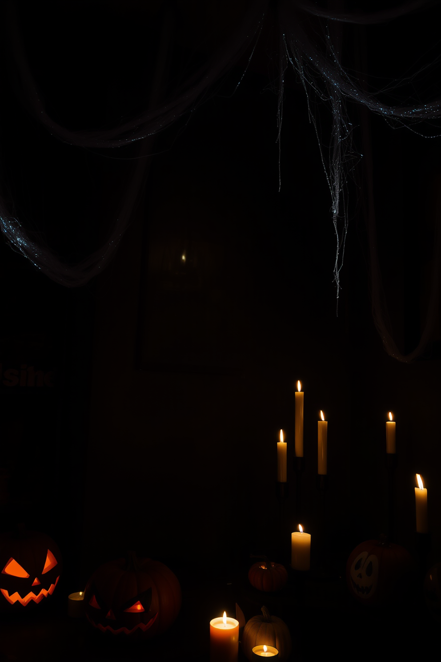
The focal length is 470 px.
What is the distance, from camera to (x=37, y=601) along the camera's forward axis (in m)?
1.52

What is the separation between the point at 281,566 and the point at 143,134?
1.47 m

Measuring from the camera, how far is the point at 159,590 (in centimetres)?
141

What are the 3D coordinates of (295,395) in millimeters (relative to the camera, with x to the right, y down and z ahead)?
(284, 244, 1795)

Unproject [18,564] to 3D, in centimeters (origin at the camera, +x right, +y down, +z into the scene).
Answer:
(-64, 74, 150)

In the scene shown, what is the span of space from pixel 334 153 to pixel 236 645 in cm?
153

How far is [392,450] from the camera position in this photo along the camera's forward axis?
65.3 inches

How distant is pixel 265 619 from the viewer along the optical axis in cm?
130

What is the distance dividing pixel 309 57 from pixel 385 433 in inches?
51.7

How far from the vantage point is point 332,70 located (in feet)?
4.43

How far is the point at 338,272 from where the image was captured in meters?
2.19

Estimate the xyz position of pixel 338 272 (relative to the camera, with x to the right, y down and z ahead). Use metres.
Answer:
(0.54, -0.27, 2.18)

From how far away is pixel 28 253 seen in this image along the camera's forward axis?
1.60m

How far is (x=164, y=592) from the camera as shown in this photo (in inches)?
55.6

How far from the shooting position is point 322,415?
1698 mm

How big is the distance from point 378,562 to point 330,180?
161cm
